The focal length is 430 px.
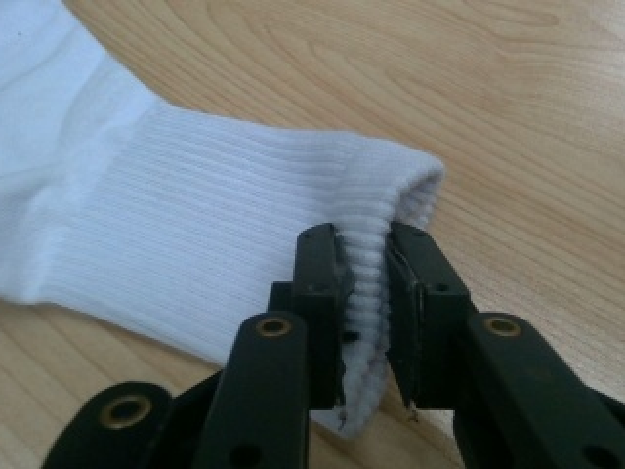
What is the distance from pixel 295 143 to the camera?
126 millimetres

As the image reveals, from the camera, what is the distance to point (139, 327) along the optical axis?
10.7cm

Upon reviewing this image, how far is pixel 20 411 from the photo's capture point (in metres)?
0.119

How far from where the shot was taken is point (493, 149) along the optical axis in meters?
0.134

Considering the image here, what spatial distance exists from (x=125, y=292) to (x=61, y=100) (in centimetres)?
9.4

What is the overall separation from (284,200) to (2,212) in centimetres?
7.6

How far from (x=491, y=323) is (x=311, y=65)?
0.123m

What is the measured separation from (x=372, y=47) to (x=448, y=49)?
1.10 inches

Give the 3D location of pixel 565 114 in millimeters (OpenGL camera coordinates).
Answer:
(83, 39, -136)

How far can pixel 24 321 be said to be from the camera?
12.9 cm

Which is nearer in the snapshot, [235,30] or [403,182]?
[403,182]

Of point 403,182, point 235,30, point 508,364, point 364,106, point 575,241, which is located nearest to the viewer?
point 508,364

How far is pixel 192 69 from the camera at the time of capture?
167 millimetres

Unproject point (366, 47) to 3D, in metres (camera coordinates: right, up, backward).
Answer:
(0.020, 0.071, -0.159)

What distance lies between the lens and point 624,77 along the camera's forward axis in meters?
0.139

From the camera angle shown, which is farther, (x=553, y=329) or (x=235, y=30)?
(x=235, y=30)

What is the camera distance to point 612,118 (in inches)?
5.24

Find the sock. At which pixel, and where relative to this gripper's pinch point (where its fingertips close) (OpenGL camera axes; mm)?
(155, 215), offset (-56, 12, -10)
